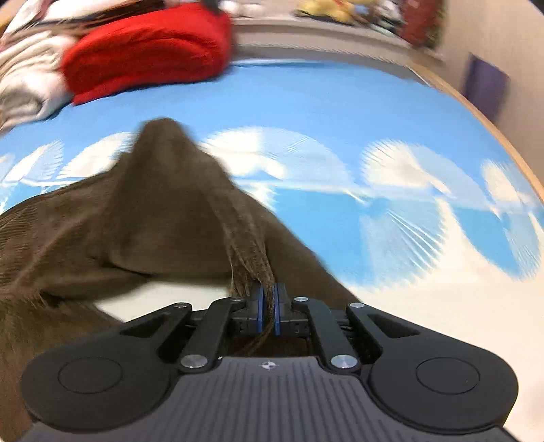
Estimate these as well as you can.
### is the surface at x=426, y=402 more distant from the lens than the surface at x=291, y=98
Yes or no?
No.

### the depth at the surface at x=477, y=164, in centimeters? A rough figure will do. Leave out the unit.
42

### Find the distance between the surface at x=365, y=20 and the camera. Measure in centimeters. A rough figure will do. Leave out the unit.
93

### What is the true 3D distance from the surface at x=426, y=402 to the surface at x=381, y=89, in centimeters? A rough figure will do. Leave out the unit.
82

